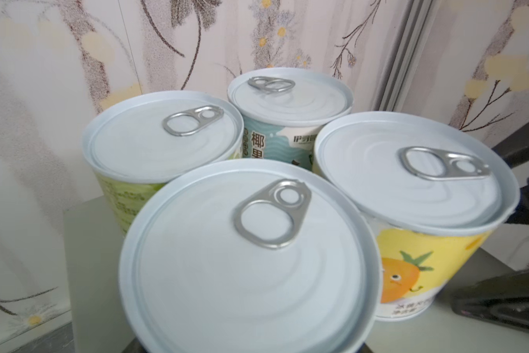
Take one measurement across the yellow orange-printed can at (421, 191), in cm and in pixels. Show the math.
Real size: about 7.6 cm
Edge pixels: (387, 112), (456, 271)
Size in pixels = sqrt((456 - 387)^2 + (271 - 112)^2) = 173 px
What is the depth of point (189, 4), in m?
0.360
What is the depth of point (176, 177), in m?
0.103
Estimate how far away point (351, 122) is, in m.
0.134
